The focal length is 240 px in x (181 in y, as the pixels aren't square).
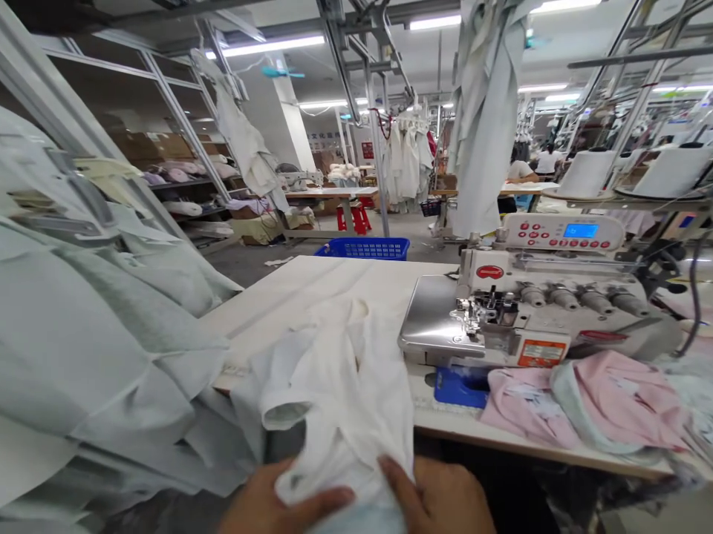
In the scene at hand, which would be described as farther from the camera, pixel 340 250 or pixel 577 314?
pixel 340 250

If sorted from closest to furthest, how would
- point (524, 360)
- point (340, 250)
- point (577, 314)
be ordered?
point (577, 314) < point (524, 360) < point (340, 250)

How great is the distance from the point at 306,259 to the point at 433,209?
6.212 ft

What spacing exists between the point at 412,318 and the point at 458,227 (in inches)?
32.28

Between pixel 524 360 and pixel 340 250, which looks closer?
pixel 524 360

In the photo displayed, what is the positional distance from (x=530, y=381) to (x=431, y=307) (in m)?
0.191

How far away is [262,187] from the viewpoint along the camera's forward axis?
1.796 metres

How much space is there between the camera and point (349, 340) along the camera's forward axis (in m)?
0.422

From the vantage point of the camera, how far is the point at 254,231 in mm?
3221

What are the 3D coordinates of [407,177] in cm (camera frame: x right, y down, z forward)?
(55.6, -127.4, 248.0)

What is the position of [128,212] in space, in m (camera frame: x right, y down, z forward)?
(-0.408, -0.132, 0.523)

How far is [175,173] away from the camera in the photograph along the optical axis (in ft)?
11.551

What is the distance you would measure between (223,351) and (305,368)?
128 mm

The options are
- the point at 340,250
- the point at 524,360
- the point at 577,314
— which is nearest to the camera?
the point at 577,314

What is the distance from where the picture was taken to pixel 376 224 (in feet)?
11.984

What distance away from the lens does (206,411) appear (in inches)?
16.63

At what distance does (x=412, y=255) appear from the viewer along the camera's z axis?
2.760m

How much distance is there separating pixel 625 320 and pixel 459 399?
263 millimetres

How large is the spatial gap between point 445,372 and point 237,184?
16.138 feet

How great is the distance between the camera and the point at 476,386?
354 millimetres

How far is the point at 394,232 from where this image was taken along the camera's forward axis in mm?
3239

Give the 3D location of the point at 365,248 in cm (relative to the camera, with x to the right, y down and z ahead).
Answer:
(10.6, -23.6, 230.0)
